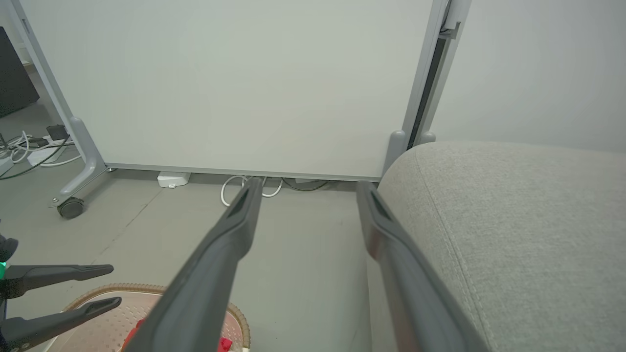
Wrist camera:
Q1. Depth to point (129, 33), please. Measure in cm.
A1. 55.2 cm

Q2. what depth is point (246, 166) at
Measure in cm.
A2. 75.6 cm

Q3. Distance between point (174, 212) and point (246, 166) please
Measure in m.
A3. 0.254 m

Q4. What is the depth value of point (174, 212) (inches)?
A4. 28.2 in

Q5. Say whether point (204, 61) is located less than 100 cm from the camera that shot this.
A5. yes

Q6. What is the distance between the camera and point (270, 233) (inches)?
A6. 26.0 in

